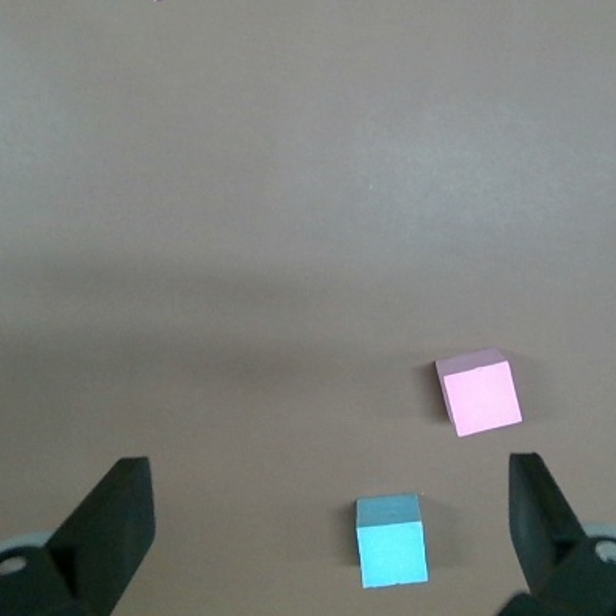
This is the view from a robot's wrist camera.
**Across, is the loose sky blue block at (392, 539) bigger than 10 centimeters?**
nope

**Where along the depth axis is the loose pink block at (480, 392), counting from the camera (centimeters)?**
55.6

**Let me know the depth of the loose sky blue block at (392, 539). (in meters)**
0.557

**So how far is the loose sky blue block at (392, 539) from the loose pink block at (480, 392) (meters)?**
0.159

